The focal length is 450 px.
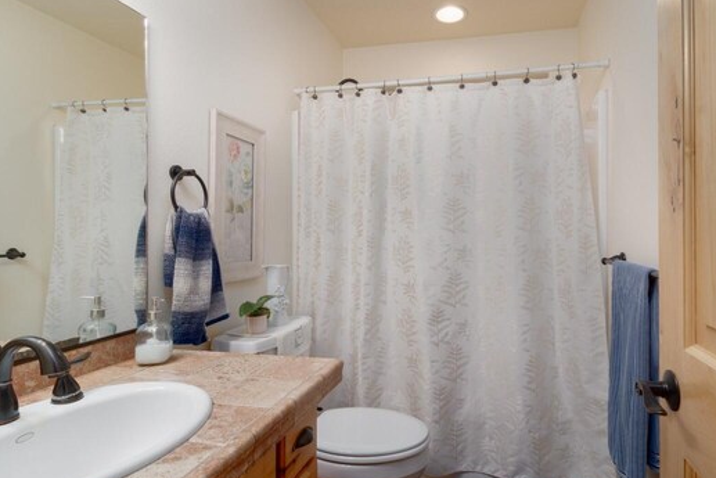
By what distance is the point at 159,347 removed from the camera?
1.20 m

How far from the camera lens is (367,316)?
6.94 feet

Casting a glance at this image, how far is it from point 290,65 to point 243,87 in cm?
50

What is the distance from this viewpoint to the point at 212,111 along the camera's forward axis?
166cm

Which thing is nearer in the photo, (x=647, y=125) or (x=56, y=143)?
(x=56, y=143)

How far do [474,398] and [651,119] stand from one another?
1332 mm

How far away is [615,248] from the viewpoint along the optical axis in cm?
178

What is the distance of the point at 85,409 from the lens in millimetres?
875

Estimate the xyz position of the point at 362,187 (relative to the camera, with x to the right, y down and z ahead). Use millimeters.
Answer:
(23, -244, 2121)

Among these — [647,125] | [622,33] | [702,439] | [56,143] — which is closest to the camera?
[702,439]

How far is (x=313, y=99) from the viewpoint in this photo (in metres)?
2.21

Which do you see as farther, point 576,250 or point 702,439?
point 576,250

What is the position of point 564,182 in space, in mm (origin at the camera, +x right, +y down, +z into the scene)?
(880, -242, 1868)

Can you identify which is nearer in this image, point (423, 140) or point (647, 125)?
point (647, 125)

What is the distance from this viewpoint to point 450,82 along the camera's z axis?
2.04m

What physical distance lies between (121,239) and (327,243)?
1.03 meters

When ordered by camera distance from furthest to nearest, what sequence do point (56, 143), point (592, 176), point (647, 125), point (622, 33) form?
point (592, 176) → point (622, 33) → point (647, 125) → point (56, 143)

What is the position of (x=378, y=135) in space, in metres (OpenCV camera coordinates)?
(0.10, -0.50, 2.13)

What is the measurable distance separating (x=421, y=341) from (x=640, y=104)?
1273 mm

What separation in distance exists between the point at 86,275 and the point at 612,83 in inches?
78.3

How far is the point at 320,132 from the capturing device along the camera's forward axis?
2.19 m

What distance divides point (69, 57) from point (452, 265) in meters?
1.55

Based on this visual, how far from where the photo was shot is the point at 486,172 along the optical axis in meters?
1.97
